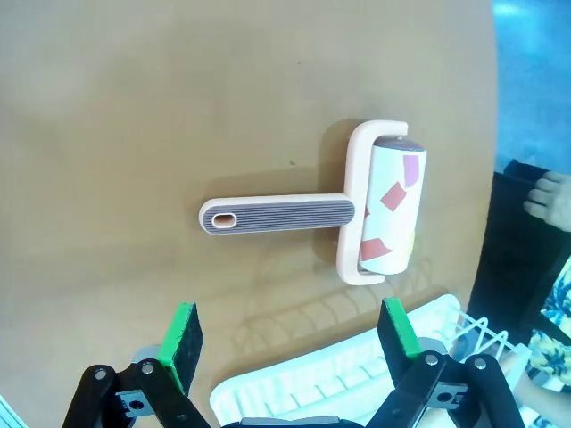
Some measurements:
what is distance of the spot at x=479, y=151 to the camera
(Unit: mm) 306 mm
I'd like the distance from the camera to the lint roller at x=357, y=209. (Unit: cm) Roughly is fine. 24 cm
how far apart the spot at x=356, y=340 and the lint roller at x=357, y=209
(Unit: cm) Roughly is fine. 15 cm
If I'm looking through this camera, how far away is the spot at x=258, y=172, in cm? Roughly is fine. 23 cm
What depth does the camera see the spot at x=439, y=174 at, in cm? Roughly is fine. 29 cm
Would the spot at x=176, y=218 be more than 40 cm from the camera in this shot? Nope
